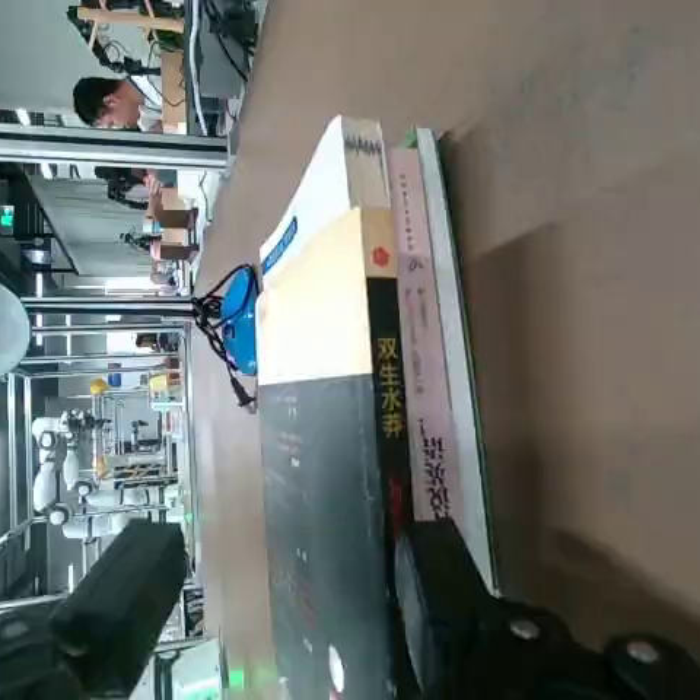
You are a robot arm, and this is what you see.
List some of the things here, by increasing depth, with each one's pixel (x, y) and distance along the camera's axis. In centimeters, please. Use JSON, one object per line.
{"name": "white book", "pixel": [436, 487], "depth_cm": 19.4}
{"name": "white book", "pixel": [346, 171], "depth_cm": 19.9}

